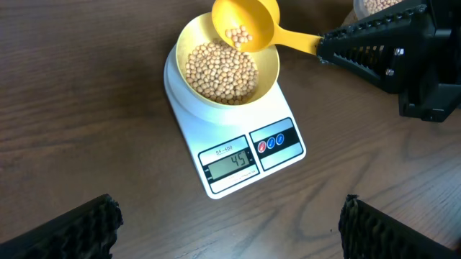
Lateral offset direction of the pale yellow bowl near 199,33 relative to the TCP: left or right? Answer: Left, that's it.
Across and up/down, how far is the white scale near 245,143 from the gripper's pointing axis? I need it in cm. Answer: You'd move 2 centimetres to the right and 8 centimetres down.
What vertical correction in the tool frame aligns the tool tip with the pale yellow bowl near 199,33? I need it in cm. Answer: The gripper should go 5 centimetres up.
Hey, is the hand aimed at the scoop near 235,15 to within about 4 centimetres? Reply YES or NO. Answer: NO
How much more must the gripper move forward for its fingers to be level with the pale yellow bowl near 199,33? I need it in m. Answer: It's 0.23 metres.
